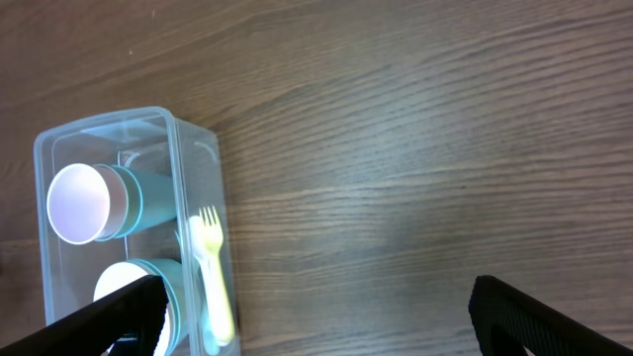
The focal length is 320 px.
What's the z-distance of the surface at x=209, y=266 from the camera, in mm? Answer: 378 millimeters, roughly.
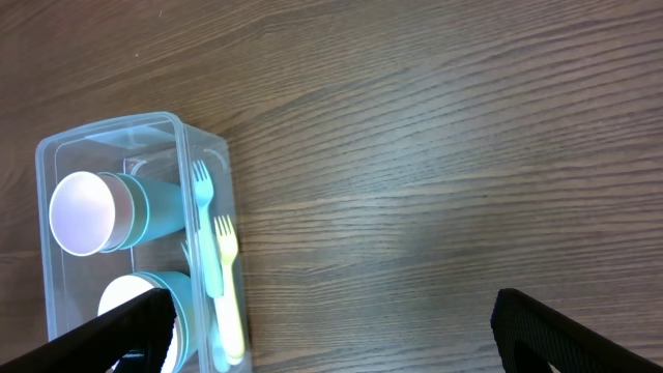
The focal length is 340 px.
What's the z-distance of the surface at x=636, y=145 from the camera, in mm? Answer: 291 millimeters, roughly.
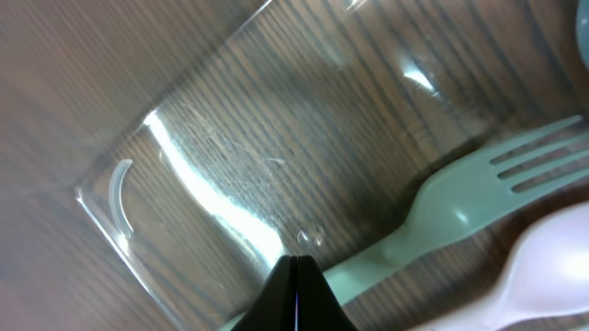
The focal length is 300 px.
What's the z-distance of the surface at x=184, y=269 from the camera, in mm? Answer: 141 millimeters, roughly.
